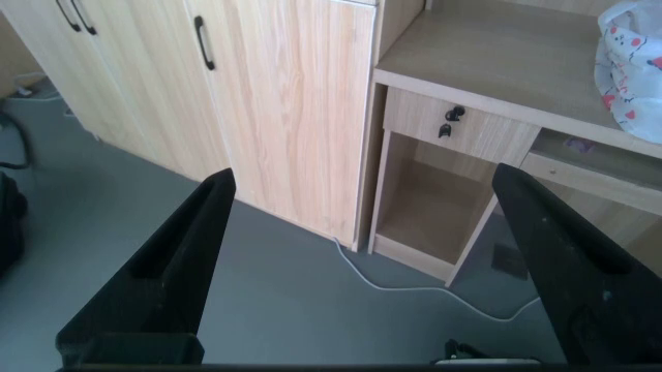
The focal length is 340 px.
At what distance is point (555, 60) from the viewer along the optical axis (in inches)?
26.49

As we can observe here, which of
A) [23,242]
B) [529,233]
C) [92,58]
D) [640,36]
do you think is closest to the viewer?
[529,233]

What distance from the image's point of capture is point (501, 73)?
2.105ft

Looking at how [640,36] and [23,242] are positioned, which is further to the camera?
[23,242]

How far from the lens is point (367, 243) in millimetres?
1135

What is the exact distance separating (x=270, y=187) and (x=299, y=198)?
0.327 feet

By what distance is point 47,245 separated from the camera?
1.139 m

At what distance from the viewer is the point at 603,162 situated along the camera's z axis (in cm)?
62.3

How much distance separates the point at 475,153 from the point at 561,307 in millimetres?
649

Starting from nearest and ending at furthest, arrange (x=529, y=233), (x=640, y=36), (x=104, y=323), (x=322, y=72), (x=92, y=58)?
(x=104, y=323) < (x=529, y=233) < (x=640, y=36) < (x=322, y=72) < (x=92, y=58)

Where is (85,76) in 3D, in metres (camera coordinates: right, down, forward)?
(-0.785, -0.371, 1.102)

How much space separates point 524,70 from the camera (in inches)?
25.49

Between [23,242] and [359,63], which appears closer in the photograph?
[359,63]

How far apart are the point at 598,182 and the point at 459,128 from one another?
0.864 feet

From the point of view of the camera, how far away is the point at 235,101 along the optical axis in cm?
86.7

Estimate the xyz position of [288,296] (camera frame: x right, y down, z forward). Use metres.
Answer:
(-0.124, 0.320, 1.048)

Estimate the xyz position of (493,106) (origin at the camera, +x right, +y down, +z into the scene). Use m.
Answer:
(0.290, -0.149, 0.597)

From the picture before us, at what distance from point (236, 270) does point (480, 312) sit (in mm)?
763

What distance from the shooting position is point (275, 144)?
2.974ft

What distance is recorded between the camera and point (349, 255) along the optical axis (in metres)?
1.132

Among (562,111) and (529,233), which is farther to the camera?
(562,111)

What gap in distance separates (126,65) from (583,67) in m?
1.117

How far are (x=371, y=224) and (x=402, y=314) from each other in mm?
282
